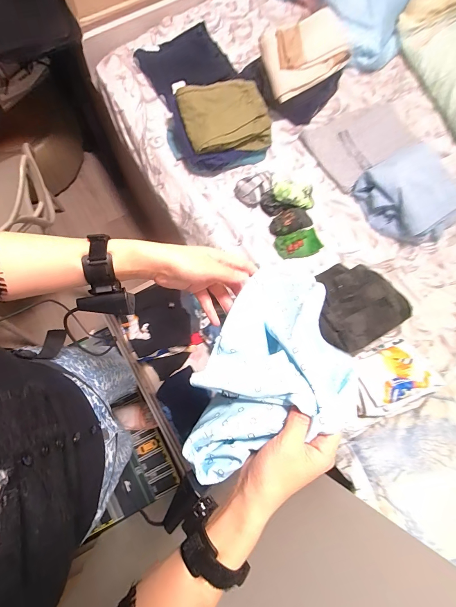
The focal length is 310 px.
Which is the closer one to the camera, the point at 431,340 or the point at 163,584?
the point at 163,584

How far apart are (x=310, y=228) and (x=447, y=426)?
23.76 inches

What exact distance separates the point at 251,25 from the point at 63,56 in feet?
2.82

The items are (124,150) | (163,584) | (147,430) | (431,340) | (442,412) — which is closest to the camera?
(163,584)

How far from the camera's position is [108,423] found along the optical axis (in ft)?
1.45

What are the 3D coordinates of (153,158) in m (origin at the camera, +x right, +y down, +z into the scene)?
(-0.237, -0.438, 0.946)

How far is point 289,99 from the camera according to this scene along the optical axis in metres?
0.96

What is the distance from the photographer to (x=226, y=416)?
13.15 inches

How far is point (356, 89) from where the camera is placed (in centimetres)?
109.3

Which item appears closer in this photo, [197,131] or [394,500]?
[394,500]

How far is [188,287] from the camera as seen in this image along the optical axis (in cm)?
41.9

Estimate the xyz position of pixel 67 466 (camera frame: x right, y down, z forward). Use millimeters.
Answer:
(-159, 161, 275)

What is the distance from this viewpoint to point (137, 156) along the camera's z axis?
996 millimetres

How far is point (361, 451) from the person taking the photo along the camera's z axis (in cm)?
75.5

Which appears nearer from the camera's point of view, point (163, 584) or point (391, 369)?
point (163, 584)

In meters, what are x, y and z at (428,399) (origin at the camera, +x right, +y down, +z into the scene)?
(0.508, 0.254, 0.854)

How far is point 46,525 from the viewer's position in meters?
0.21

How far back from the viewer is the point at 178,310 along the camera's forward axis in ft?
3.47

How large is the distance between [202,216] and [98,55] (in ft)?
2.35

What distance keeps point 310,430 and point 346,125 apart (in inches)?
40.78

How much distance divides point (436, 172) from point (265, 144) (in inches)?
18.05

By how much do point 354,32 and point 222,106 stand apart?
0.53 metres

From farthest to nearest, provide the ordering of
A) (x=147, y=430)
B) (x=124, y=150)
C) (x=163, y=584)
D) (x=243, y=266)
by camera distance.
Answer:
1. (x=124, y=150)
2. (x=147, y=430)
3. (x=243, y=266)
4. (x=163, y=584)
